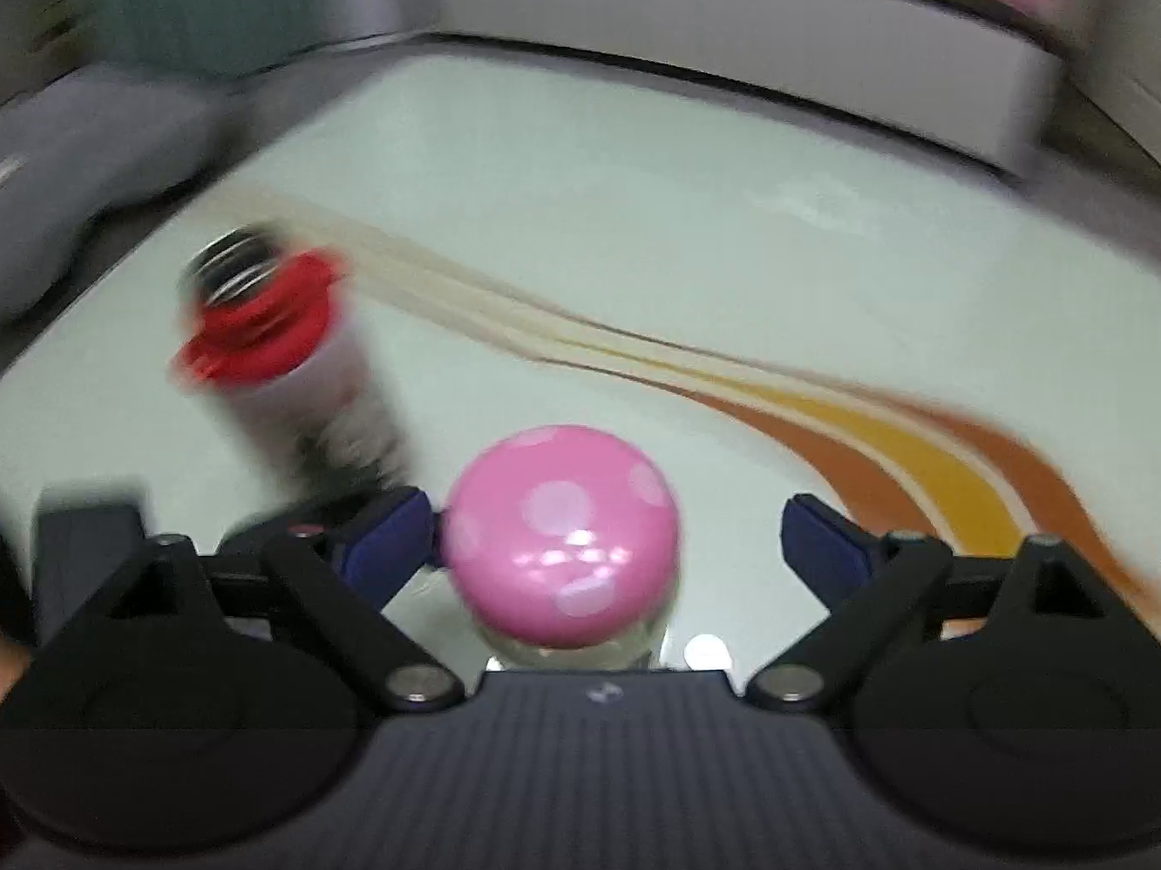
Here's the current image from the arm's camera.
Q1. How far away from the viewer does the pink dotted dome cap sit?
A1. 14.7 cm

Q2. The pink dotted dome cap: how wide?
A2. 6.0 cm

